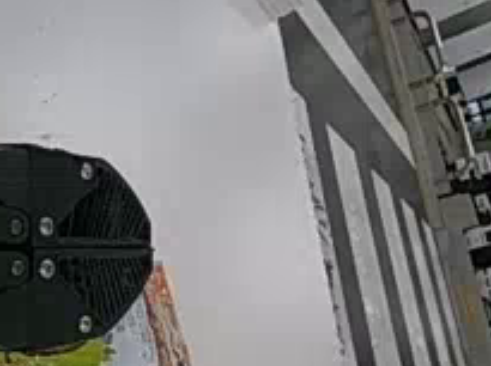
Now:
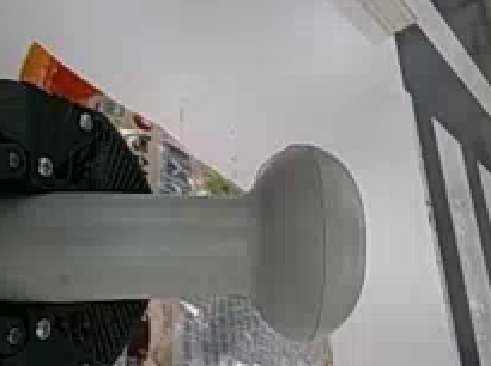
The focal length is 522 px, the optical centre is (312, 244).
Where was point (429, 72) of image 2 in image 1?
[325, 82]
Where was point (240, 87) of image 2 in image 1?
[71, 49]
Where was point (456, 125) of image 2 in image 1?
[350, 133]
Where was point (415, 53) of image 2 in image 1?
[311, 63]
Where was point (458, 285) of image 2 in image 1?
[354, 291]
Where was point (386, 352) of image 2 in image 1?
out of view
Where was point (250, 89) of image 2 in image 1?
[86, 54]
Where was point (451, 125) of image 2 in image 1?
[345, 133]
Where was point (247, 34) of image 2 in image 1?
out of view
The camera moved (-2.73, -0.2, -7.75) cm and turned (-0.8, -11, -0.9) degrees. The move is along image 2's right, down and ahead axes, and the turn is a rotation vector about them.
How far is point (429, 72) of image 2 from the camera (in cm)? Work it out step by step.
Same point in image 1: (325, 82)
Lens distortion: small
Without the rotation = (325, 82) rotated by (0.8, 11, 0.9) degrees = (430, 71)
Parallax in x = 430 - 429 = 1 px, too small to triangulate
Depth ≈ 380.6 cm
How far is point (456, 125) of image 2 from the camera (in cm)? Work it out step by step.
Same point in image 1: (350, 133)
Lens distortion: small
Without the rotation = (350, 133) rotated by (0.8, 11, 0.9) degrees = (456, 123)
Parallax in y = 123 - 125 = -2 px, too small to triangulate
Depth ≈ 403.2 cm
